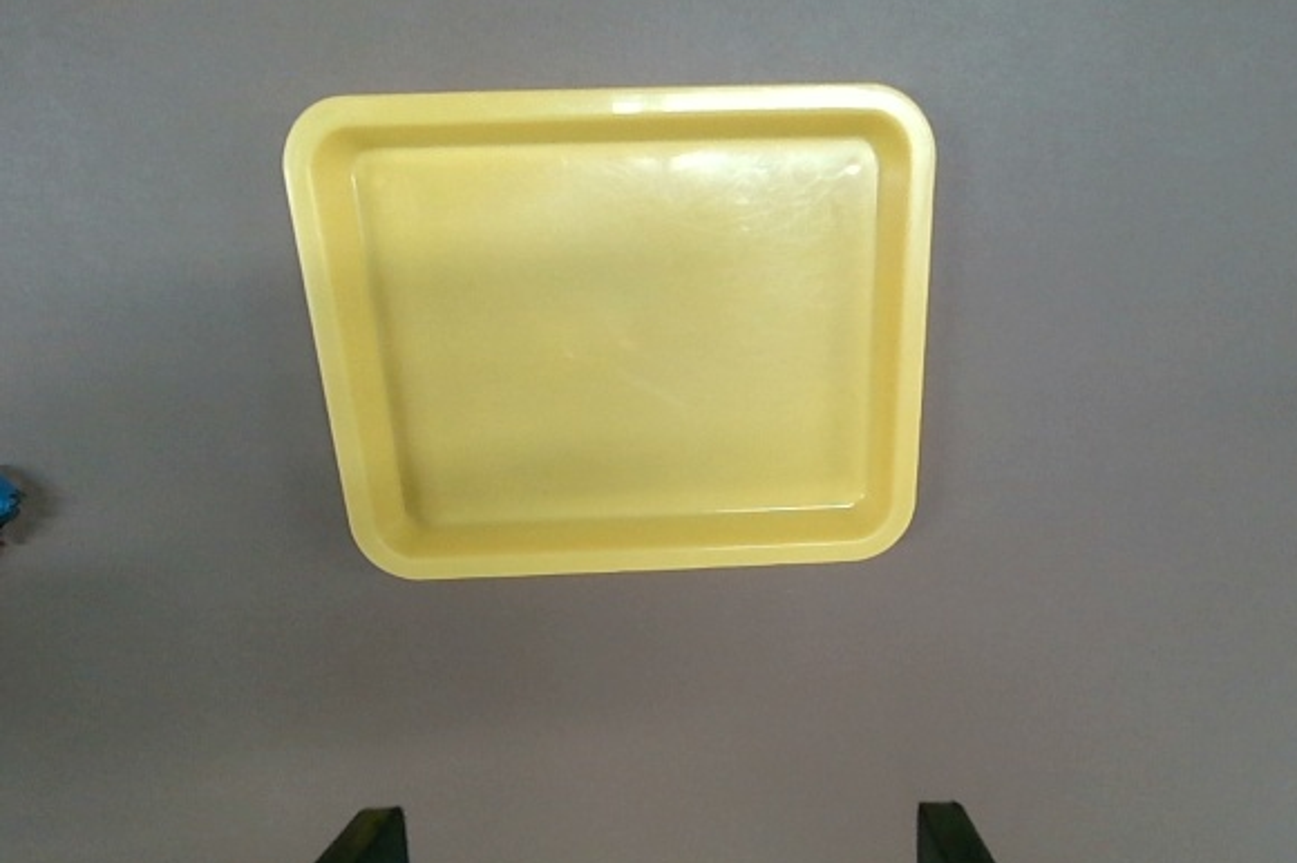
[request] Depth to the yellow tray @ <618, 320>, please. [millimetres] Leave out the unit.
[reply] 494
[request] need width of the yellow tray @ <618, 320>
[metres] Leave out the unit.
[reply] 0.33
